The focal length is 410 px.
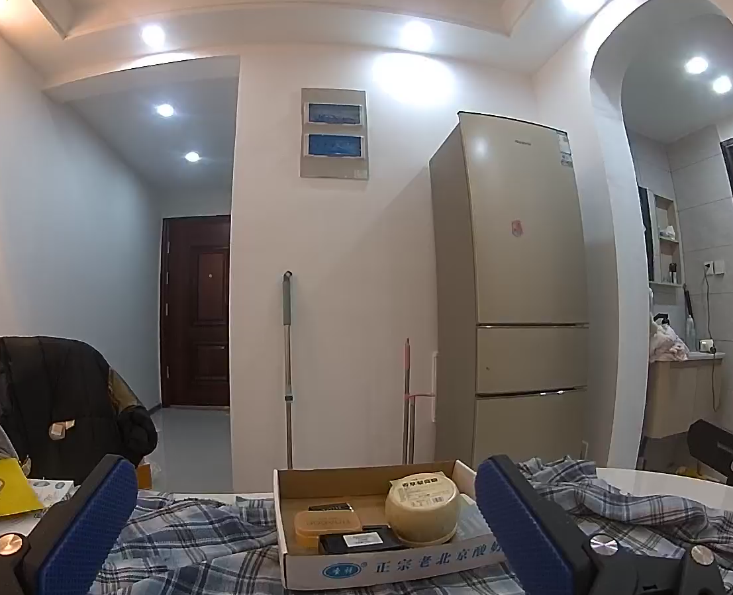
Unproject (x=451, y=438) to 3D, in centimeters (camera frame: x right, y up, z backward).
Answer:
(36.4, -57.2, -159.5)

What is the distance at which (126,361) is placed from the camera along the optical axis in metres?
3.156

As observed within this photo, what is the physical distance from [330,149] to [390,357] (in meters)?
1.010

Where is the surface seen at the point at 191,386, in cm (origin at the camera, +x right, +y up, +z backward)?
(-188.7, -94.6, -403.6)

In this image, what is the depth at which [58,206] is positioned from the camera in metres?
2.018

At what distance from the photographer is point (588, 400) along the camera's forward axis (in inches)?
67.83

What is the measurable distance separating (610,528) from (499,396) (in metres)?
1.063

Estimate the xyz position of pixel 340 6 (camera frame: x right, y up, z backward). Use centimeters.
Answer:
(-6.5, 142.5, -161.7)

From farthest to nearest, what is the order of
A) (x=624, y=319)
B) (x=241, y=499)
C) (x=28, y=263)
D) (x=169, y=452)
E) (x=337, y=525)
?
(x=169, y=452) > (x=28, y=263) > (x=624, y=319) > (x=241, y=499) > (x=337, y=525)

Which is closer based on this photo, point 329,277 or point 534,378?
point 534,378

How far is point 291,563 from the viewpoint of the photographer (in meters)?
0.263

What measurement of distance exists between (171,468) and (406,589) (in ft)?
8.160

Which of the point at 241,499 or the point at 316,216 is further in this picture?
the point at 316,216

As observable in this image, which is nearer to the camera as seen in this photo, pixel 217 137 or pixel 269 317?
pixel 269 317

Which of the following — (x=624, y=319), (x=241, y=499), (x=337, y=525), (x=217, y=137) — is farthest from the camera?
(x=217, y=137)

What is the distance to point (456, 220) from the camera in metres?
1.589

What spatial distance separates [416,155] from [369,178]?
27.3 centimetres

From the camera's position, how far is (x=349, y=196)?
6.075 feet

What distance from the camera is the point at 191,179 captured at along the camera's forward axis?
12.542ft

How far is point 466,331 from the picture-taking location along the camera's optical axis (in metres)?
1.500

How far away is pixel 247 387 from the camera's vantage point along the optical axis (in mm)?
1696

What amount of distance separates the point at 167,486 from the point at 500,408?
1.849 meters

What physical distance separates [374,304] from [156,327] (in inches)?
124.66
